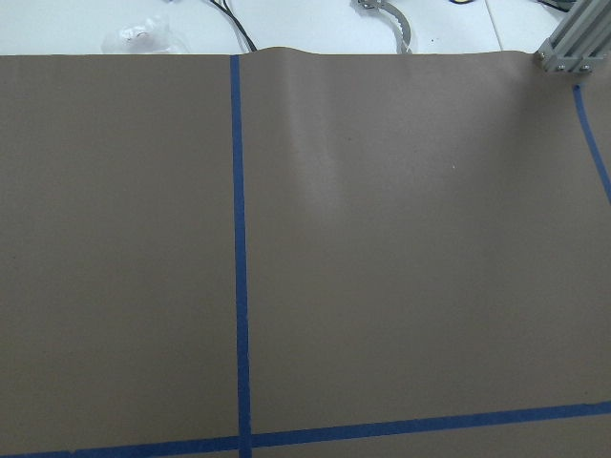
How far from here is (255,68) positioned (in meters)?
0.497

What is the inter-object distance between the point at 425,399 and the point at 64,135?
1.402 feet

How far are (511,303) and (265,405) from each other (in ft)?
0.806

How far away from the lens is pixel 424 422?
14.76 inches

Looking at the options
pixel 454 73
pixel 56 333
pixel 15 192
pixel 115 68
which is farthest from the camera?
pixel 454 73

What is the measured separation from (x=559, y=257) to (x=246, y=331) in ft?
1.035

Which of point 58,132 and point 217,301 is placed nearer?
point 217,301

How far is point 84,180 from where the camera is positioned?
1.411 ft

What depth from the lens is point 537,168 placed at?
0.478 m

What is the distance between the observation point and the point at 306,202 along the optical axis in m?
0.441

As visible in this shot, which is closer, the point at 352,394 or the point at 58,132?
the point at 352,394

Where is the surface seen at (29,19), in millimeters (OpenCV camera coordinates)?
(-388, -297, 618)

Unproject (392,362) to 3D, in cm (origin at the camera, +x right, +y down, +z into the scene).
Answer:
(7.7, 11.6, 39.1)

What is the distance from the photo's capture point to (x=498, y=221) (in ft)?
1.477

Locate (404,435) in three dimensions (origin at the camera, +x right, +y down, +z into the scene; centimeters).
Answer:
(8.3, 17.1, 37.0)

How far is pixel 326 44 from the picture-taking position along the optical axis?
2.171ft

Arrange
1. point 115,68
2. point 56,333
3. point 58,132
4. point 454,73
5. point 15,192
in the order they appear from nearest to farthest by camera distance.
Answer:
point 56,333, point 15,192, point 58,132, point 115,68, point 454,73

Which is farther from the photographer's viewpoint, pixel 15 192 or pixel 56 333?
pixel 15 192

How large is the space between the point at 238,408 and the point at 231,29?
52.5cm

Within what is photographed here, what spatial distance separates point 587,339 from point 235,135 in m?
0.396

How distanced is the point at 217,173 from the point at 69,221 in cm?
14.5

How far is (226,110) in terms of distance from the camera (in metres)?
0.474

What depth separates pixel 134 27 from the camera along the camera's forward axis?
2.033 ft
